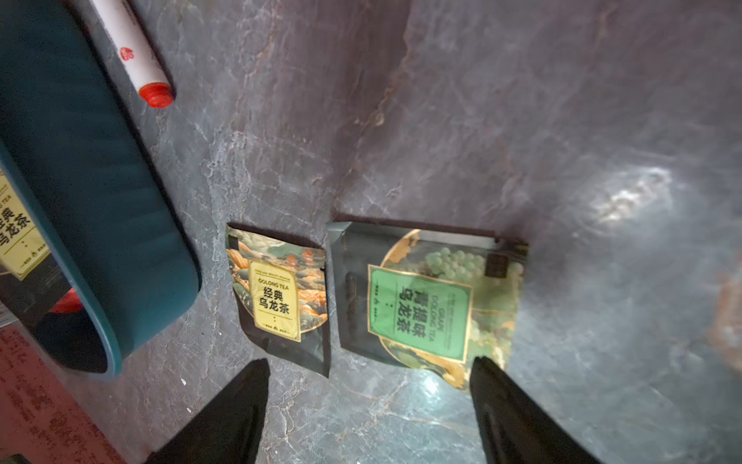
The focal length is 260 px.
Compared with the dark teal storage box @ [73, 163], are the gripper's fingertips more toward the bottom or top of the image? bottom
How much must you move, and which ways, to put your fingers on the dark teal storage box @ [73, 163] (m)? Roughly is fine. left 0.16 / up 0.05 / forward 0.08
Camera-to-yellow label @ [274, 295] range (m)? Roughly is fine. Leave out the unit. 0.17
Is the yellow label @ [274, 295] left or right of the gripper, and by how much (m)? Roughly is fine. left 0.06
